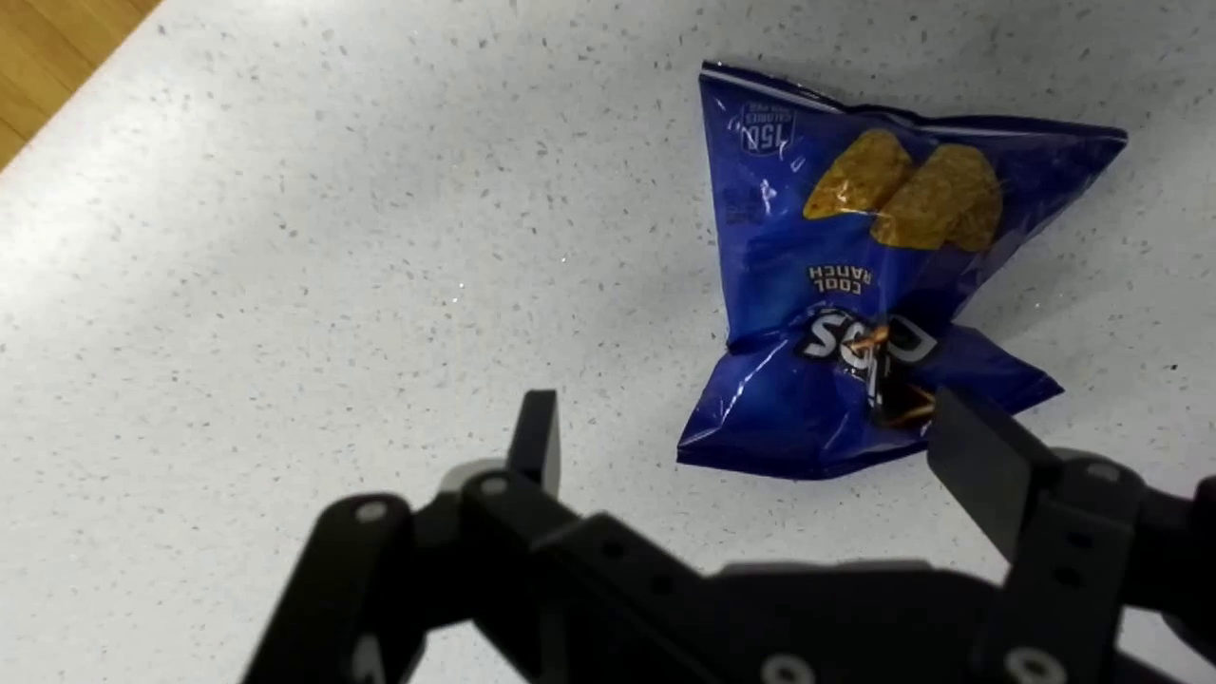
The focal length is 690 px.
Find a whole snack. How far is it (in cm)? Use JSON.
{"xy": [880, 202], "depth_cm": 20.5}
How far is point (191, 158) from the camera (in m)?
0.248
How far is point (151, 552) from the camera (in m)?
0.331
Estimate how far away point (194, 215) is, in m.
0.258
